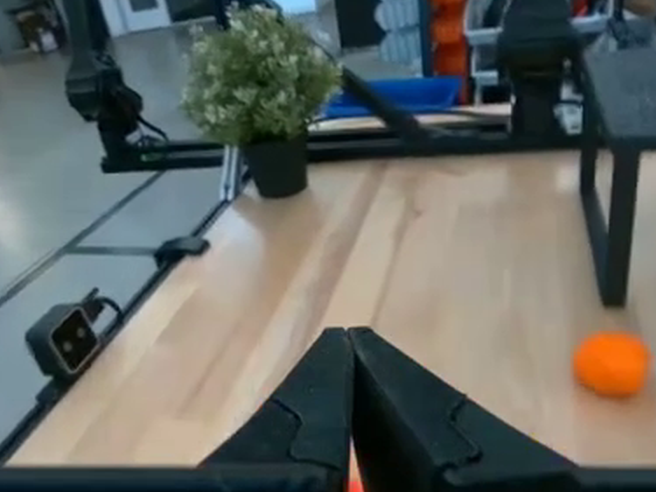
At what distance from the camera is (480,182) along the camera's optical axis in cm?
65.2

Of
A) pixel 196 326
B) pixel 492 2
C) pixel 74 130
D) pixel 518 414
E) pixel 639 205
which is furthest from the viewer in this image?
pixel 74 130

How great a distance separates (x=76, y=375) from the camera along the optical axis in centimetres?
44.6

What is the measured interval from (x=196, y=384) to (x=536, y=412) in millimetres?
240

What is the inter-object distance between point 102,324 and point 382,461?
47.3 cm

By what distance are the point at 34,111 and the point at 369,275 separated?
17.508 feet

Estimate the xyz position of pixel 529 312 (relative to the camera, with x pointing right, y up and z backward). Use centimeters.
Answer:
(15.3, -5.1, -44.4)

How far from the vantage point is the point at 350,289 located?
0.507 meters

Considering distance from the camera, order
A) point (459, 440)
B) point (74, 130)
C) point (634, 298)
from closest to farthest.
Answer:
point (459, 440) < point (634, 298) < point (74, 130)

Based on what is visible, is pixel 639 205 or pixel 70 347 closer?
pixel 70 347

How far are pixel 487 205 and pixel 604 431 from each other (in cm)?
30.1

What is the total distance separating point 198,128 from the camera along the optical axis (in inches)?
24.74

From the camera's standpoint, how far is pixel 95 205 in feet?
10.077

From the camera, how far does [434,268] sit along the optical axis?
0.515 metres

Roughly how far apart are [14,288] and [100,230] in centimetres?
51.8

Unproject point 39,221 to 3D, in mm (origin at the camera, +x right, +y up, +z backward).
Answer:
(-1607, 136, -3030)

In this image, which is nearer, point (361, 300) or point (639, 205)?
point (361, 300)

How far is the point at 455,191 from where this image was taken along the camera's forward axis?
64.0 cm

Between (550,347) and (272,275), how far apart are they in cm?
25.7

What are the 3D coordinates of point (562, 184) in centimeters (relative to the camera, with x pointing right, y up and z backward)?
(24.7, 6.5, -61.7)

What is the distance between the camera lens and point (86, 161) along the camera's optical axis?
3.706 meters

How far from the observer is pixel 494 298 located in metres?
0.465

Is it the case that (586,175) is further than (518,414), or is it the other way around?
(586,175)
